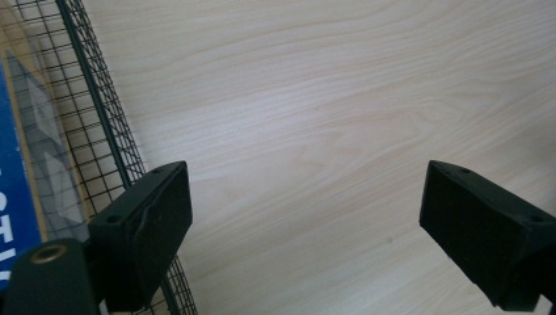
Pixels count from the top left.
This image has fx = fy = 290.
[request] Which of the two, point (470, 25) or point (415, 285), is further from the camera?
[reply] Point (470, 25)
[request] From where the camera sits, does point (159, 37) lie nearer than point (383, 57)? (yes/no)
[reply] Yes
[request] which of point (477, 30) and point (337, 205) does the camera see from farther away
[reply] Point (477, 30)
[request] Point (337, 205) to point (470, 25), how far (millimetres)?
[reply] 262 mm
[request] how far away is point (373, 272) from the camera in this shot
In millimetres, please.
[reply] 254 mm
